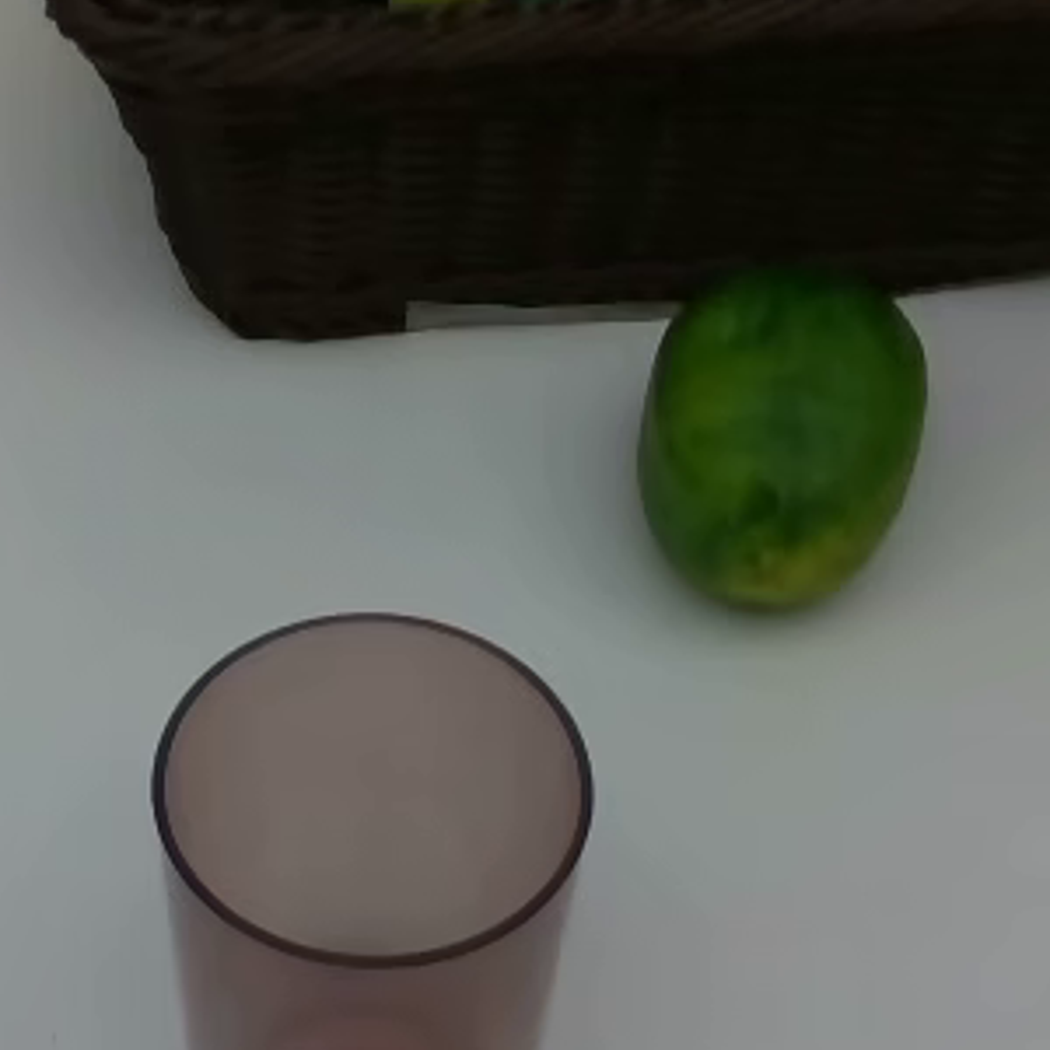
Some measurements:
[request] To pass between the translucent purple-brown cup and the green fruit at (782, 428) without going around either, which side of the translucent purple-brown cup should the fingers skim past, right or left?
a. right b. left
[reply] a. right
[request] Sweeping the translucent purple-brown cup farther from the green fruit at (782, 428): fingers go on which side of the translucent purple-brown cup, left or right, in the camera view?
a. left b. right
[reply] b. right
